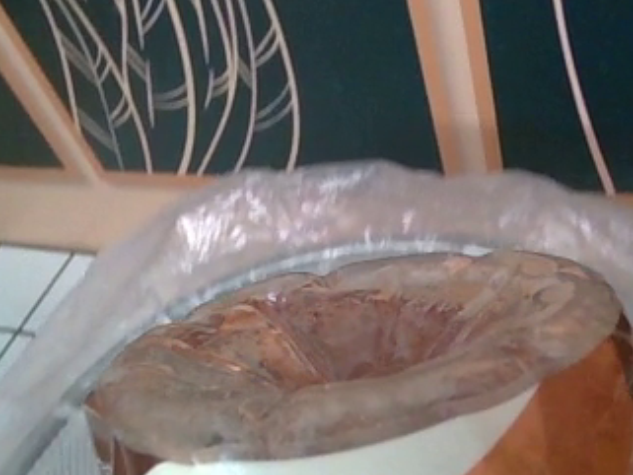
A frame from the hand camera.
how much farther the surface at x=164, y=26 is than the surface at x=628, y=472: 48.1 centimetres.
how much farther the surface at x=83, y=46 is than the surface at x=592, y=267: 32.4 centimetres.
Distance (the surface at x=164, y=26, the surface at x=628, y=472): 52.4 centimetres.
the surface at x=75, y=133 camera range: 66.6 centimetres.
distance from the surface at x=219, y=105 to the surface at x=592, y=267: 37.6 centimetres.
